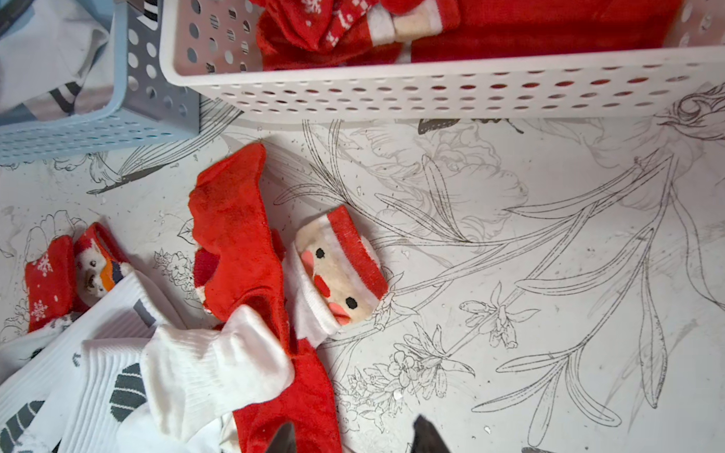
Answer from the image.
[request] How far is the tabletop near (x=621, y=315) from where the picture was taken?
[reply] About 8.2 in
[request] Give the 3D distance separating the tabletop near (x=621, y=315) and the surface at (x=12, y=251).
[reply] About 21.5 in
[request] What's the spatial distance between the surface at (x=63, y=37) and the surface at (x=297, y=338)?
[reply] About 13.3 in
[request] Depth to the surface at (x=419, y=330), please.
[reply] About 9.4 in
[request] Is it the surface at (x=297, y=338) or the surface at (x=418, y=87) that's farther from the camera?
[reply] The surface at (x=297, y=338)
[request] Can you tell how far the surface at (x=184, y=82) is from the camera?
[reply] About 8.1 in
